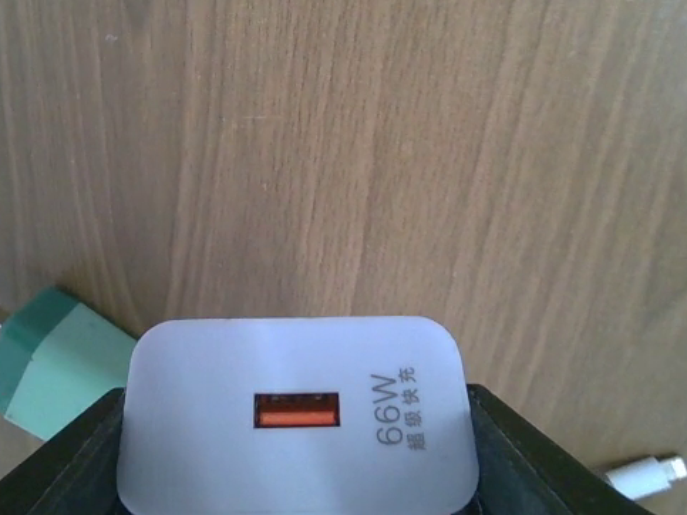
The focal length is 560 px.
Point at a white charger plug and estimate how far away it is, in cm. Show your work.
Location: (299, 420)
Endpoints: (123, 429), (471, 424)
Size in pixels = √((471 − 123)² + (429 − 424)²) = 348 px
Actual size ≈ 5.0 cm
Distance = focal length × actual size / size in pixels = 560 × 5.0 / 348 = 8.0 cm
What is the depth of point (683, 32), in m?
0.118
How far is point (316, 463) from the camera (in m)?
0.076
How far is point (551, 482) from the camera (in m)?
0.063
